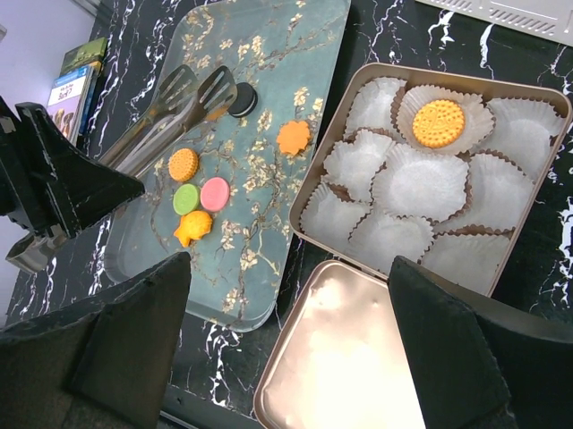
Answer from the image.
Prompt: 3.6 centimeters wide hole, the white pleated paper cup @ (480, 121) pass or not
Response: No

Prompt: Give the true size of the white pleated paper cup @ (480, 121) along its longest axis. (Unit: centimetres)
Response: 8.6 centimeters

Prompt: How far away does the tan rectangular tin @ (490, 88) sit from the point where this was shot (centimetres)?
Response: 29.3 centimeters

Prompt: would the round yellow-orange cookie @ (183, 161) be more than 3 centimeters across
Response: Yes

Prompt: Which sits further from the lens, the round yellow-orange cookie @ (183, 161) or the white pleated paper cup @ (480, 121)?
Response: The round yellow-orange cookie

